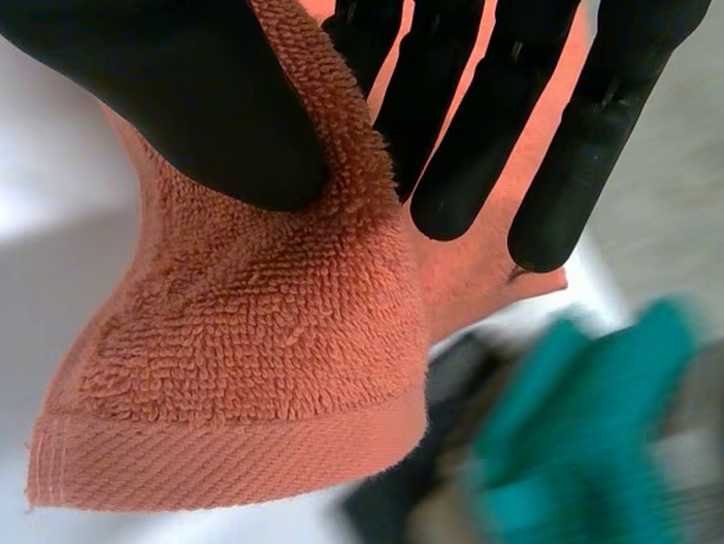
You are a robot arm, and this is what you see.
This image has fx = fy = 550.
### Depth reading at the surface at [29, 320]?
Approximately 8.3 inches

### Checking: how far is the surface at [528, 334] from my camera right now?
Approximately 19.8 inches

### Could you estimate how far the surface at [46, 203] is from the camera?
Approximately 9.1 inches

